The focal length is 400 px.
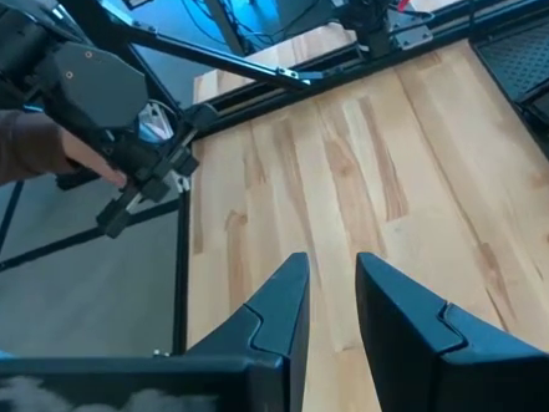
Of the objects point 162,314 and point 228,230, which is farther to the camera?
point 162,314

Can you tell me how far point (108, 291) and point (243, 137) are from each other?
53.60 inches

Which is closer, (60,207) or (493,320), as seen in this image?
(493,320)

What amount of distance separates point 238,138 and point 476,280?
17.33 inches

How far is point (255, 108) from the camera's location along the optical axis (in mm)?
704

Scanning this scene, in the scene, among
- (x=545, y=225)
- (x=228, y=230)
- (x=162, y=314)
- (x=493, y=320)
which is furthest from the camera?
(x=162, y=314)

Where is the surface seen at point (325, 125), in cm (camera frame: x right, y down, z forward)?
(8.2, -12.8, 63.8)

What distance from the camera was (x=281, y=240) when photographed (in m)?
0.55

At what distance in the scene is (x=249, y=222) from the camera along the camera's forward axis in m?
0.59

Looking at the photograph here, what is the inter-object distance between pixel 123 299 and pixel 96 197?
0.71 meters

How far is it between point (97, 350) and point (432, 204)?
5.107 ft

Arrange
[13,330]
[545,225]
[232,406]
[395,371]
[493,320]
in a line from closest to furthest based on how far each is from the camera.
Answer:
[232,406]
[395,371]
[493,320]
[545,225]
[13,330]

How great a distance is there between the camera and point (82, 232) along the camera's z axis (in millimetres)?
2078

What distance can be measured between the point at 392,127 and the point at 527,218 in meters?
0.23

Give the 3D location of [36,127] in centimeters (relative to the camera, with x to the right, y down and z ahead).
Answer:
(-21.2, -7.0, 37.5)

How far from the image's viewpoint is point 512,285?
0.41m

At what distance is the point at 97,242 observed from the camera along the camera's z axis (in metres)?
1.99

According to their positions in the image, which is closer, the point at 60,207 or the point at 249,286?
the point at 249,286

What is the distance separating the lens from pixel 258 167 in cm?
64.4

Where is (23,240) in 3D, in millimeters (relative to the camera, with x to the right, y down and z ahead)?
(-1336, 186, 2242)

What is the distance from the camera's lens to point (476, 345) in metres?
0.06

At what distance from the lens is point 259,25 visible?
2.29 metres

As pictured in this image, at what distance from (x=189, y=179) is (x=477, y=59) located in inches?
19.37
